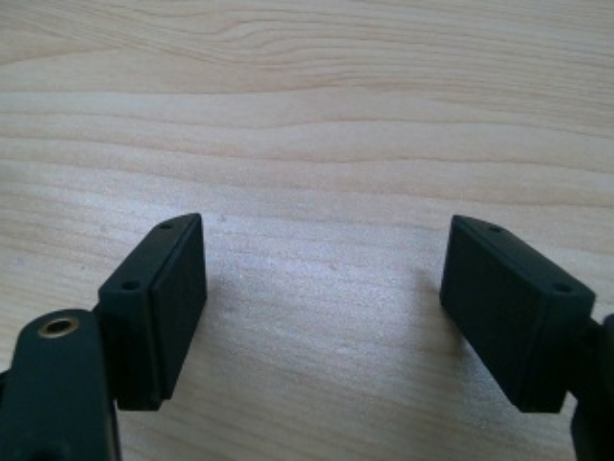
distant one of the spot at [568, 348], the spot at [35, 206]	the spot at [35, 206]
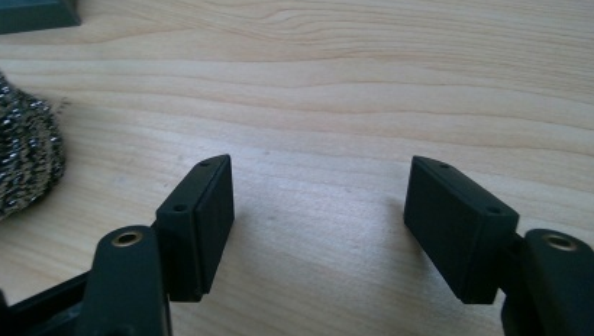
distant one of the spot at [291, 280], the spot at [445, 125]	the spot at [445, 125]
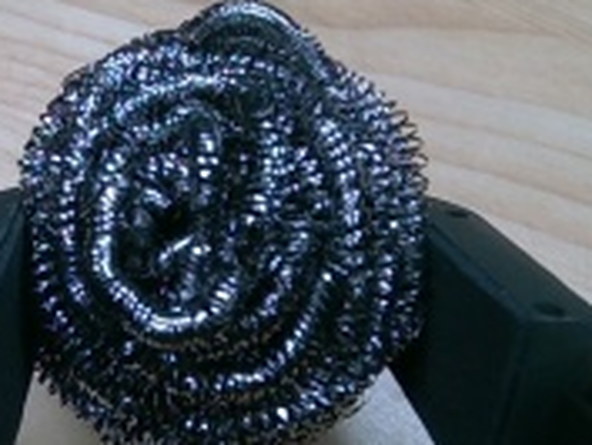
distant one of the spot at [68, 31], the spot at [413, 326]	the spot at [68, 31]
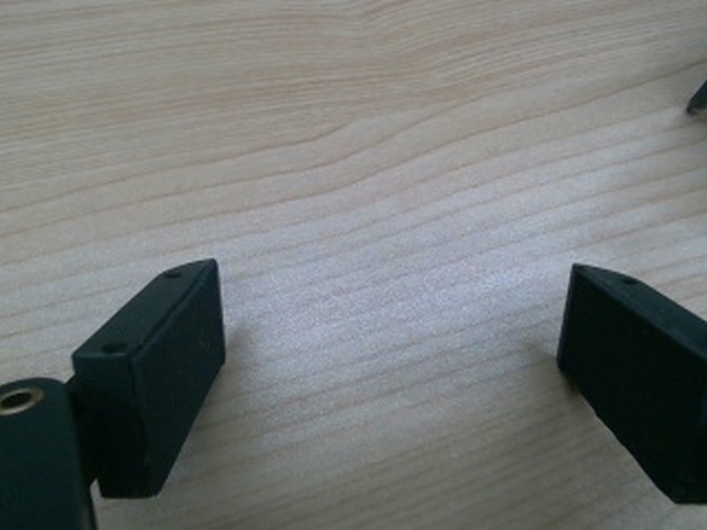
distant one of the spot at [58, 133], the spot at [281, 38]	the spot at [281, 38]
